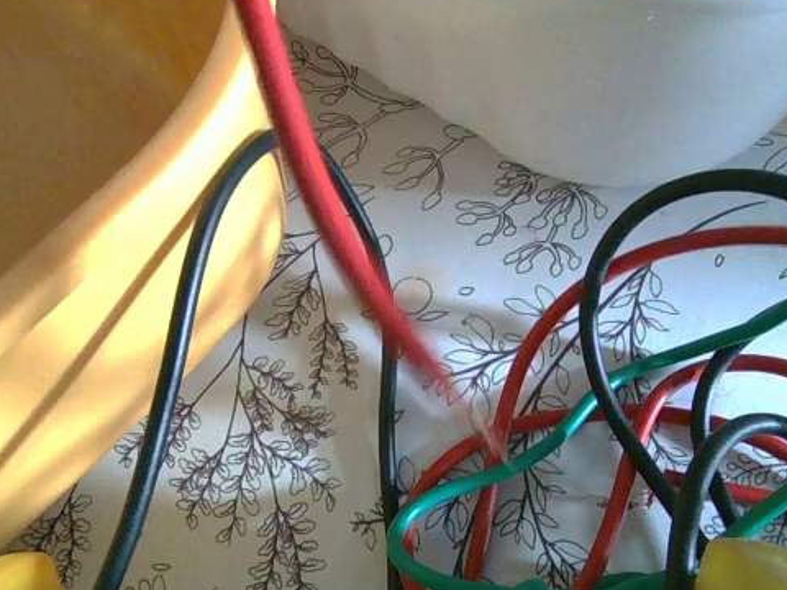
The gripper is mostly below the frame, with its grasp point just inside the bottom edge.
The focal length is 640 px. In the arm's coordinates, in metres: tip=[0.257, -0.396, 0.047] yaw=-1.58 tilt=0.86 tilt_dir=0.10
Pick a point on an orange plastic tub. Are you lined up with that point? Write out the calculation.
Orange plastic tub: at (43, 108)
Where the gripper would land if lowered straight down: (395, 587)
Gap right in the image ≈ -0.090 m
Gap up in the image ≈ 0.119 m
Image right, in the arm's axes = (cos(yaw), sin(yaw)) = (cos(-1.58), sin(-1.58)) = (-0.009, -1.000)
Image up, in the arm's axes = (-sin(yaw), cos(yaw)) = (1.000, -0.009)
Move = gap right × image right + gap up × image up = -0.090 × (-0.009, -1.000) + 0.119 × (1.000, -0.009) = (0.120, 0.089) m
New position = tip + move = (0.257, -0.396) + (0.120, 0.089) = (0.377, -0.307) m
Distance to move = √(0.120² + 0.089²) = 0.149 m
Lined up (within 0.02 m)? 0.149 ≥ 0.02, so no
